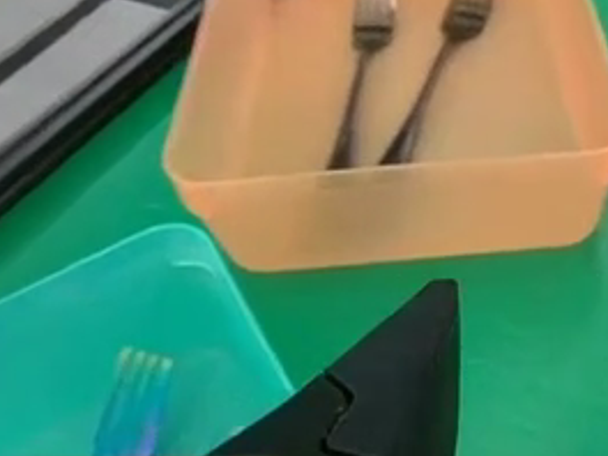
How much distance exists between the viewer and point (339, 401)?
0.07 meters

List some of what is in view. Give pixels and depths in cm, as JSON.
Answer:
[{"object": "blue fork", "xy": [134, 397], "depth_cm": 30.6}, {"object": "amber tray", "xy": [401, 65], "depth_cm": 42.1}]

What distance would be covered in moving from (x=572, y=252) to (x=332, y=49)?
0.646 ft

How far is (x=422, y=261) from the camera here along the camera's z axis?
1.089 feet

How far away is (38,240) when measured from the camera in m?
0.39

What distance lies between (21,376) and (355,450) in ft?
0.85

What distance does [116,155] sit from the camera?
0.42m

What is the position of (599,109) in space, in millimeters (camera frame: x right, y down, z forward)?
(135, -54, 322)

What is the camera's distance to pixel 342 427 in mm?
66

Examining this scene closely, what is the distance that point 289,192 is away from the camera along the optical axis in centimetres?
29.1

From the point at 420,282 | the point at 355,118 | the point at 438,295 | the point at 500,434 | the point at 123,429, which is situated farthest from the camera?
the point at 355,118

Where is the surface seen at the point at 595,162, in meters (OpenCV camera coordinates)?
(0.112, -0.025, 0.272)

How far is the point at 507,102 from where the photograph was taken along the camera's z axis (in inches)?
15.21

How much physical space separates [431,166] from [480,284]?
2.74 inches

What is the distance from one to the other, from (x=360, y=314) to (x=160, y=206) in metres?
0.12

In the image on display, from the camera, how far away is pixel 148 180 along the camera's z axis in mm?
403

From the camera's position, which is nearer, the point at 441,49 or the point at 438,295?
the point at 438,295

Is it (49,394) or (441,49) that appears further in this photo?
(441,49)
